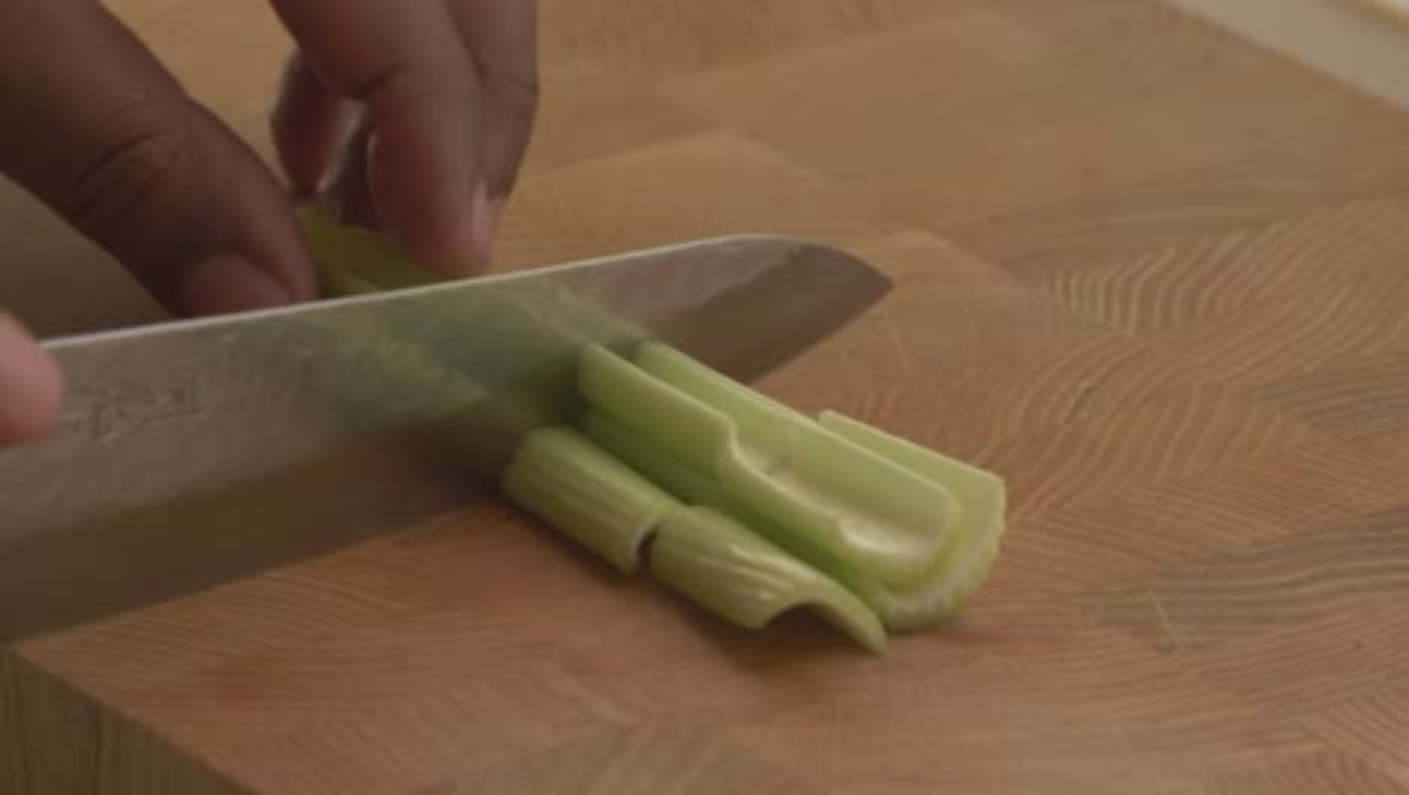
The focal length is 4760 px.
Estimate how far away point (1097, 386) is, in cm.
69.9
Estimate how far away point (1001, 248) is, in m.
0.737
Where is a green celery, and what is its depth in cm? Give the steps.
Pixel: (817, 477)
Edges: (636, 356), (940, 558)
Size in pixels = √((940 - 636)² + (558 - 356)²) = 365 px
Real size ≈ 5.0 cm
Depth = focal length · real size / size in pixels = 4760 · 5.0 / 365 = 65.2 cm
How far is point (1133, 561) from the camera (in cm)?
65.6
